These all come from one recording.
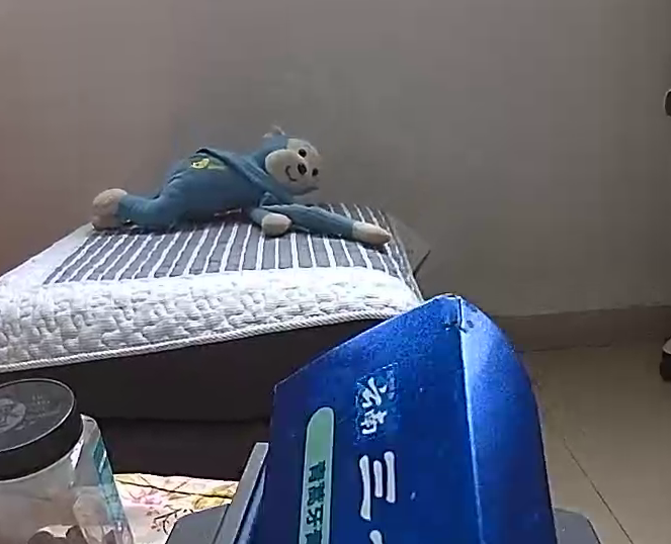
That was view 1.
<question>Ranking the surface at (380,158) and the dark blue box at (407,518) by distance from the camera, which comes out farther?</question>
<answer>the surface at (380,158)</answer>
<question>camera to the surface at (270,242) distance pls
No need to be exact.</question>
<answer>83 centimeters</answer>
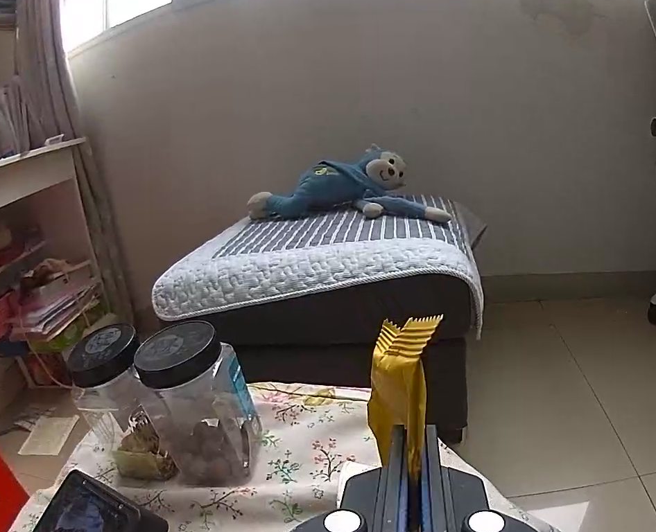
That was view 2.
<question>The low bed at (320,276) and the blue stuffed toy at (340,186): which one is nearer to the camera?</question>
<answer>the low bed</answer>
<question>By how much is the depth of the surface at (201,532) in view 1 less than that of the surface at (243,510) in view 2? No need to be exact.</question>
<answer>28 centimeters</answer>
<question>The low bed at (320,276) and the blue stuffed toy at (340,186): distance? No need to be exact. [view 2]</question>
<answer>35 centimeters</answer>
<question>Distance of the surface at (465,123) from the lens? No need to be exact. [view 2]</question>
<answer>112 centimeters</answer>
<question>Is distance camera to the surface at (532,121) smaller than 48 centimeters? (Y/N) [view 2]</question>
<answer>N</answer>
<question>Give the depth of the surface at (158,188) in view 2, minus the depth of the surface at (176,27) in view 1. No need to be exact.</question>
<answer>20 centimeters</answer>
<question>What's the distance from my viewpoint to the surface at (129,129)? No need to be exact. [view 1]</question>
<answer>118 centimeters</answer>
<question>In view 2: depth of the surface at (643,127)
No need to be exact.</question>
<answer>99 centimeters</answer>
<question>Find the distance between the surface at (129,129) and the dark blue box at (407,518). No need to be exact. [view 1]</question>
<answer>122 centimeters</answer>
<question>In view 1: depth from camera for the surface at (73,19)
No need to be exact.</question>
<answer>110 centimeters</answer>
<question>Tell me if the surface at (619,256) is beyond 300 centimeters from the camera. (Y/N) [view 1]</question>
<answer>N</answer>
